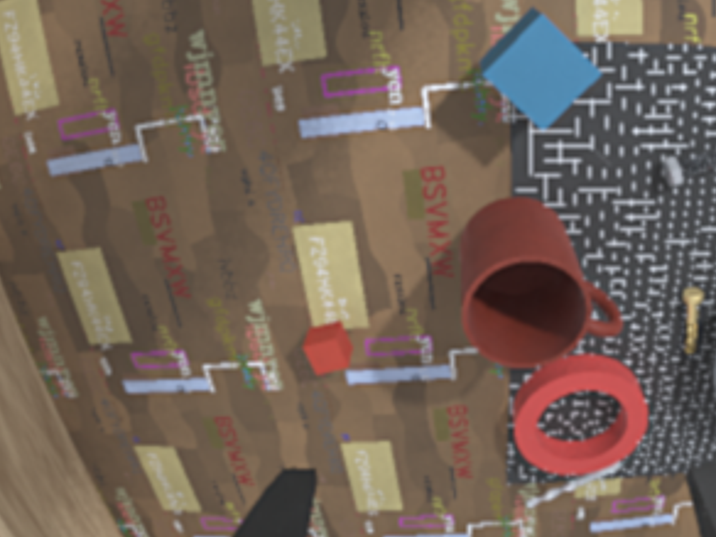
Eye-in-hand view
### In this picture, how far from the camera is the bolt located at (695,165)?
Options: 0.751 meters | 0.406 meters
0.406 meters

### What distance separates the spot at (420,378) from the spot at (469,508)?
Options: 0.041 meters | 0.081 meters | 0.159 meters
0.159 meters

### Need depth of the cube located at (538,69) from the camera.
Options: 0.360 meters | 0.662 meters
0.360 meters

### how far away is the mug located at (528,293) from the camera in this shot
Options: 0.475 meters | 1.039 meters | 4.982 meters | 2.275 meters
0.475 meters

